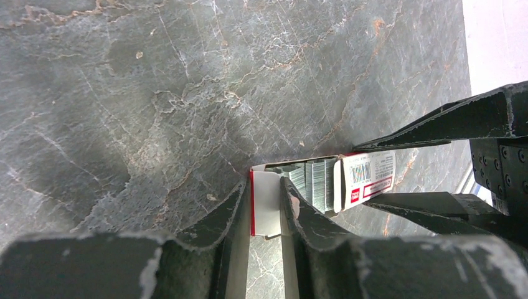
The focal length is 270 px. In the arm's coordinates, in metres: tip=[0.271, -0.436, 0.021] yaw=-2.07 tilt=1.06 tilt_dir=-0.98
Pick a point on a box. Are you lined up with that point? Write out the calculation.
Box: at (363, 170)
Going straight down, the gripper lands at: (253, 182)
Gap right in the image ≈ 0.084 m
Gap up in the image ≈ 0.003 m
Image right, in the arm's axes = (cos(yaw), sin(yaw)) = (cos(-2.07), sin(-2.07)) = (-0.479, -0.878)
Image up, in the arm's axes = (-sin(yaw), cos(yaw)) = (0.878, -0.479)
Move = gap right × image right + gap up × image up = 0.084 × (-0.479, -0.878) + 0.003 × (0.878, -0.479) = (-0.038, -0.075) m
Goal = tip + move = (0.271, -0.436) + (-0.038, -0.075) = (0.233, -0.511) m
Length of the move = √((-0.038)² + (-0.075)²) = 0.084 m
Lined up (within 0.02 m)? 0.084 ≥ 0.02, so no
